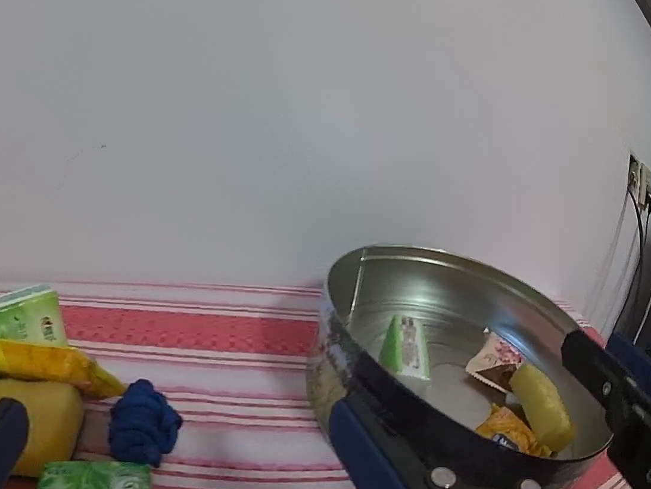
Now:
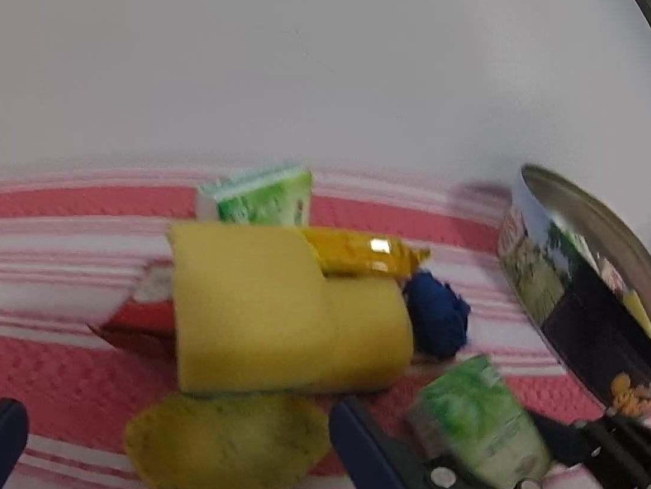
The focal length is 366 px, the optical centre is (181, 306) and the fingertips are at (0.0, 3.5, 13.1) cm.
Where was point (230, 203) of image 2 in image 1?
out of view
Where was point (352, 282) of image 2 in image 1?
[29, 384]
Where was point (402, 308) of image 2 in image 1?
[70, 410]
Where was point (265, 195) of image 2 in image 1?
[5, 315]
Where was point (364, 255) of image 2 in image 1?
[39, 362]
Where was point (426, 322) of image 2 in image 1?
[119, 430]
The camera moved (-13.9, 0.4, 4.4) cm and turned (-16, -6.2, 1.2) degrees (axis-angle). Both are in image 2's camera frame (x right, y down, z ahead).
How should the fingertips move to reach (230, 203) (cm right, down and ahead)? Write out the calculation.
Same point in image 1: out of view, so can't triangulate
Depth ≈ 18.7 cm
Right of the camera ≈ 2.6 cm
Down from the camera ≈ -5.5 cm
Offset = (right, down, depth) − fingertips = (2.6, -5.5, 18.7) − (0.0, 3.5, 13.1) = (2.6, -9.0, 5.6) cm
If I closed now, would that point be between the fingertips? no
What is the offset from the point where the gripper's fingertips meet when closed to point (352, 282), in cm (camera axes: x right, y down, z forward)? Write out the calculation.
Same point in image 1: (29, 384)
Lens distortion: too large to triangulate
Depth ≈ 15.6 cm
Right of the camera ≈ 7.9 cm
Down from the camera ≈ -1.1 cm
Offset = (right, down, depth) − fingertips = (7.9, -1.1, 15.6) − (0.0, 3.5, 13.1) = (7.9, -4.6, 2.5) cm
If I closed now, would that point be between the fingertips? no
